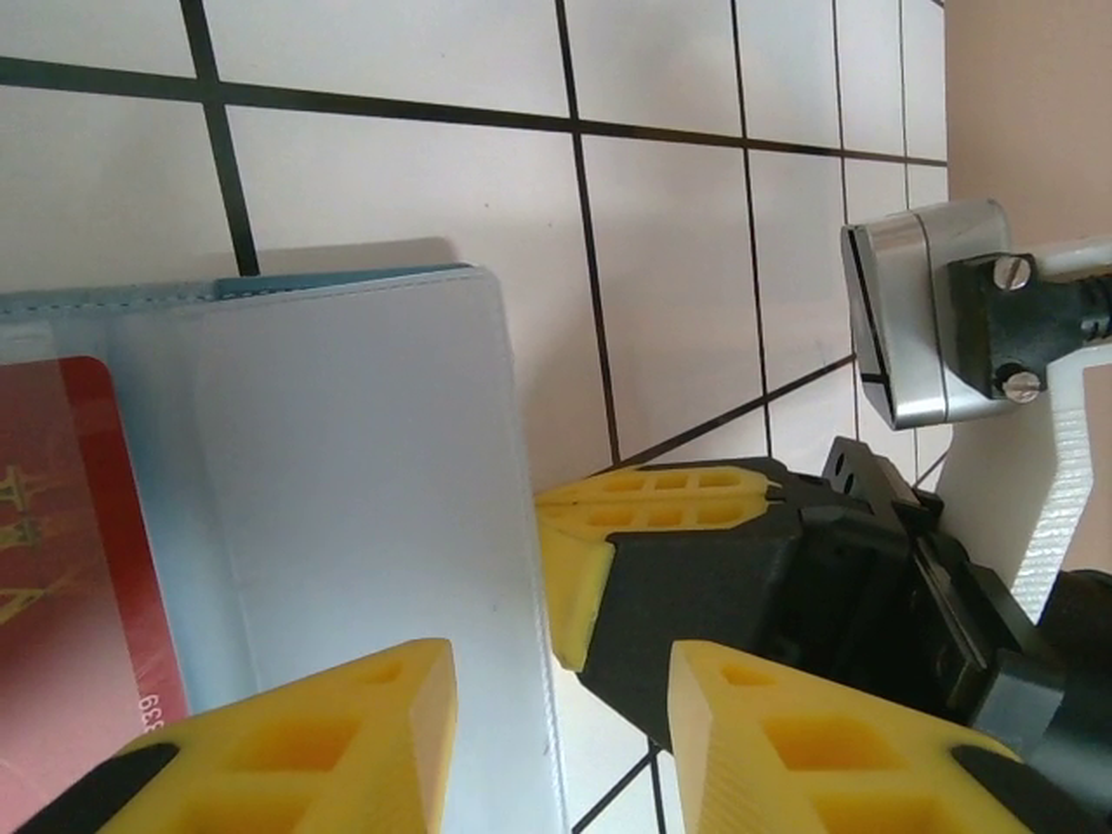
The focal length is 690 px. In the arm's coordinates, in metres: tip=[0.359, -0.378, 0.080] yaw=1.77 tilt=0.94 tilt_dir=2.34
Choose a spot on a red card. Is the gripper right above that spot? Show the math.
Red card: at (61, 574)
Spot straight below the gripper: (317, 590)
Error right in the picture ≈ -0.044 m
Error up in the picture ≈ 0.012 m
Picture right, in the arm's axes = (cos(yaw), sin(yaw)) = (cos(1.77), sin(1.77)) = (-0.198, 0.980)
Picture up, in the arm's axes = (-sin(yaw), cos(yaw)) = (-0.980, -0.198)
Move = error right · picture right + error up · picture up = -0.044 · (-0.198, 0.980) + 0.012 · (-0.980, -0.198) = (-0.003, -0.045) m
Goal = tip + move = (0.359, -0.378) + (-0.003, -0.045) = (0.356, -0.423) m
Length of the move = √((-0.003)² + (-0.045)²) = 0.045 m
Lined up (within 0.02 m)? 0.045 ≥ 0.02, so no
